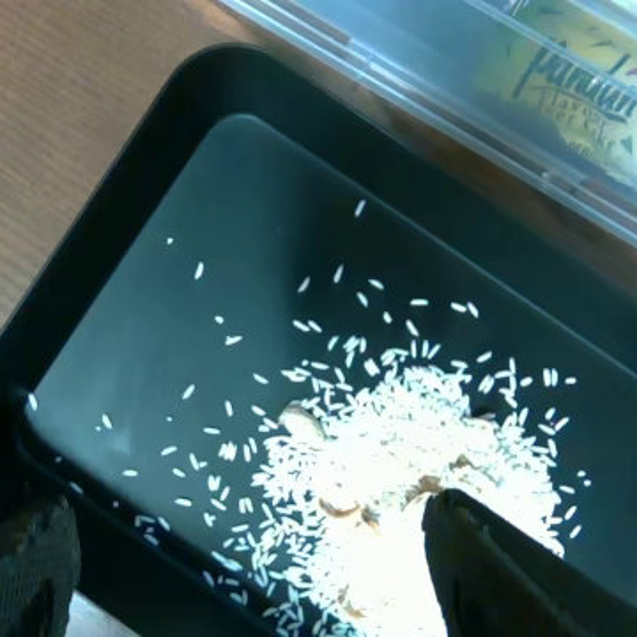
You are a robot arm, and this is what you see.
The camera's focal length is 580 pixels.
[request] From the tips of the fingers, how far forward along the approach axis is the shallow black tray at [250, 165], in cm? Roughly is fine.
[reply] 16 centimetres
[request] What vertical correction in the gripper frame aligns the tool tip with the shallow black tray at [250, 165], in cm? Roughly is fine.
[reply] 3 centimetres up
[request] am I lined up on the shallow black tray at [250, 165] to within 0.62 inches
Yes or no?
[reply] No
